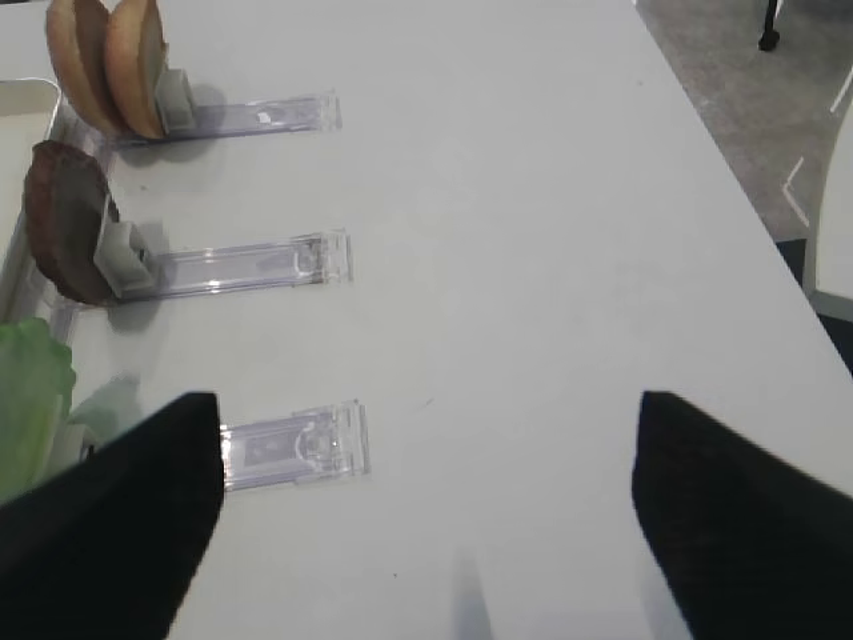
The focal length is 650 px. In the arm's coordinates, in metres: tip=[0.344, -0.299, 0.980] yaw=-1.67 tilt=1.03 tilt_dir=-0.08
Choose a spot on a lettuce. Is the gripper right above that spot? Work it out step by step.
Lettuce: pixel (29, 387)
Going straight down, the gripper lands: below the image
Error right in the image ≈ -0.179 m
Error up in the image ≈ 0.090 m
Image right, in the arm's axes = (cos(yaw), sin(yaw)) = (cos(-1.67), sin(-1.67)) = (-0.099, -0.995)
Image up, in the arm's axes = (-sin(yaw), cos(yaw)) = (0.995, -0.099)
Move = error right * image right + error up * image up = -0.179 * (-0.099, -0.995) + 0.090 * (0.995, -0.099) = (0.107, 0.169) m
Target = tip + move = (0.344, -0.299) + (0.107, 0.169) = (0.451, -0.130) m
Length of the move = sqrt(0.107^2 + 0.169^2) = 0.200 m
Lined up (within 0.02 m)? 0.200 >= 0.02, so no
